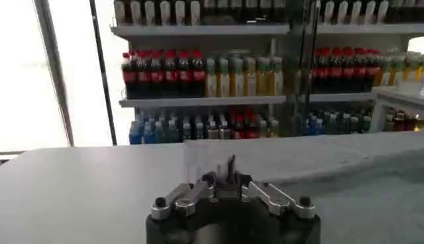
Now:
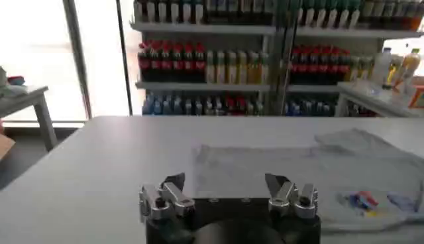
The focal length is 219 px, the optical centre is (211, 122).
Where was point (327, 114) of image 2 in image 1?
[356, 128]
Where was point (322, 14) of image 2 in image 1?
[343, 7]
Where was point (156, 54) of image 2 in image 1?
[143, 64]
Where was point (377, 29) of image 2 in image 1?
[409, 22]
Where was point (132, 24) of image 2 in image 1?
[113, 28]
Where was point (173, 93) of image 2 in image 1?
[168, 111]
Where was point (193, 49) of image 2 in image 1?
[189, 56]
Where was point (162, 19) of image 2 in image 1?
[150, 21]
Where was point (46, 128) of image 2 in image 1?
out of view
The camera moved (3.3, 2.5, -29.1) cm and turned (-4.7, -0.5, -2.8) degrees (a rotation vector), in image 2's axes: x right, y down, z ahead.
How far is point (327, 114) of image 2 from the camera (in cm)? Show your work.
Match in image 1: (356, 128)
Lens distortion: small
With the camera's turn undone = (356, 128) rotated by (4.7, 0.5, 2.8) degrees = (359, 117)
Shift in x = 359 - 327 = 32 px
Pixels from centre = 359 - 211 = 148 px
Depth = (focal length * move right - pixels from centre * move ahead) / shift = (219 * 3.3 - 148 * (-29.1)) / 32 = (722.7 - (-4306.8)) / 32 = 5029.5 / 32 = 157.2 cm
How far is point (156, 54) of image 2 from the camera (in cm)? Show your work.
Match in image 1: (143, 64)
Lens distortion: small
With the camera's turn undone = (143, 64) rotated by (4.7, 0.5, 2.8) degrees = (147, 41)
Shift in y = 41 - 54 = -13 px
Pixels from centre = 41 - 122 = -81 px
Depth = (focal length * move down - pixels from centre * move ahead) / shift = (219 * 2.5 - (-81) * (-29.1)) / (-13) = (547.5 - 2357.1) / (-13) = -1809.6 / (-13) = 139.2 cm
